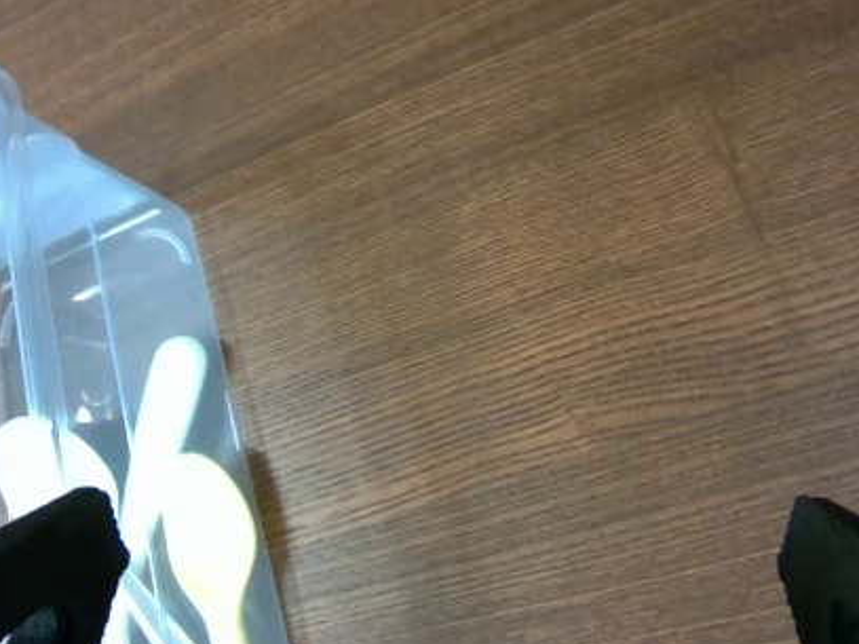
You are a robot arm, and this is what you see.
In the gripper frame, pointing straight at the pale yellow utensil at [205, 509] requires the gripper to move down.
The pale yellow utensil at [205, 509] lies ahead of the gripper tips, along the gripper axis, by 11.4 cm.
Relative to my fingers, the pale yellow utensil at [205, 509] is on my left.
